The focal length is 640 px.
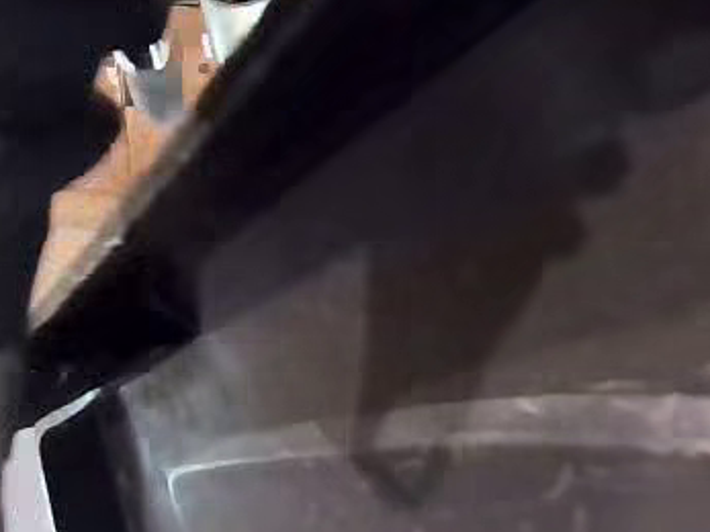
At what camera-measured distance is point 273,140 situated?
4.52 inches

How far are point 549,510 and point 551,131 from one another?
0.214ft

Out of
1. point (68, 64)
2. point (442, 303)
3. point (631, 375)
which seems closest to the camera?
point (68, 64)

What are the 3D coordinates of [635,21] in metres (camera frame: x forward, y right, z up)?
(0.077, 0.030, 0.027)

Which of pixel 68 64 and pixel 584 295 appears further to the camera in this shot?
pixel 584 295

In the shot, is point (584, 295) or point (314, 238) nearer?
point (584, 295)

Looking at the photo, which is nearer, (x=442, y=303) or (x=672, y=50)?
(x=672, y=50)

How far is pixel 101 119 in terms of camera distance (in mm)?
68

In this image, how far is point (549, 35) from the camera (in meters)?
0.08

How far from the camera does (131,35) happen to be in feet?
0.21

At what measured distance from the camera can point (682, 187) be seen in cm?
7.9

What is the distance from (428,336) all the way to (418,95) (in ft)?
0.16

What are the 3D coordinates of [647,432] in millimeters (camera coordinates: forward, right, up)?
(89, 35, -21)

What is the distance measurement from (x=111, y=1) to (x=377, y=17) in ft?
0.11

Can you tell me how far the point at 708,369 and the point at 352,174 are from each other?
2.23 inches

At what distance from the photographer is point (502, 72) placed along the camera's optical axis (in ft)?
0.29

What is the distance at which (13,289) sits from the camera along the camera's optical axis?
7.3 centimetres

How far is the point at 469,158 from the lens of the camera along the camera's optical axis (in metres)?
0.10

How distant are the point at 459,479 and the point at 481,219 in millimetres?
67

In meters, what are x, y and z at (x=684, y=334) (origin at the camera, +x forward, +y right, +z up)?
(0.082, 0.037, -0.008)

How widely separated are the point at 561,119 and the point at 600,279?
0.02m

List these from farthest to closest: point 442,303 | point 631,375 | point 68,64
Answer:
point 442,303, point 631,375, point 68,64

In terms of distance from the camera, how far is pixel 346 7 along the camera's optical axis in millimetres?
79
